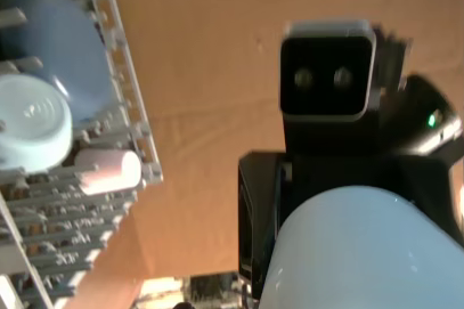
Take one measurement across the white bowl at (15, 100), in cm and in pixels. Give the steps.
Real size: about 11.1 cm
Edge pixels: (3, 75), (43, 170)
Size in the image = sqrt((43 - 3)^2 + (170 - 75)^2) = 103 px
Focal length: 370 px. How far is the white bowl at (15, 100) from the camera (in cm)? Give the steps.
Distance = focal length * real size / size in the image = 370 * 11.1 / 103 = 39.9 cm
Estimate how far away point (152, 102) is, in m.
0.81
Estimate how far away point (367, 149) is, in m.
0.20
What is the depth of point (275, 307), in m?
0.08
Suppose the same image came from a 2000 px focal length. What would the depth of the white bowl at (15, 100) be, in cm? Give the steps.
Distance = focal length * real size / size in the image = 2000 * 11.1 / 103 = 215.5 cm
